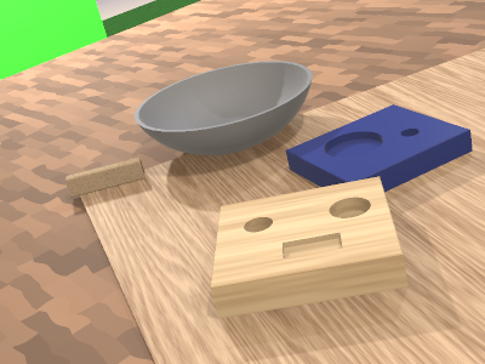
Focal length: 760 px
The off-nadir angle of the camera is 65 deg.
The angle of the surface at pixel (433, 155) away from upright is 0 deg.
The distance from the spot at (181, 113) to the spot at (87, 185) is 4 inches.
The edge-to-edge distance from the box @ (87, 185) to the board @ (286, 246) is 5 inches.
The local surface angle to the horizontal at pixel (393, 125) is 0 deg.
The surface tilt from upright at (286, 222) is 90 deg.
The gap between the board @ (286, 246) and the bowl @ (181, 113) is 3 inches.
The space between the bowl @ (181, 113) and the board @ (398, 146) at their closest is 1 inch.
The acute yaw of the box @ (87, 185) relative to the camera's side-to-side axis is 6 deg.
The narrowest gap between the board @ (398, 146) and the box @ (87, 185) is 4 inches.
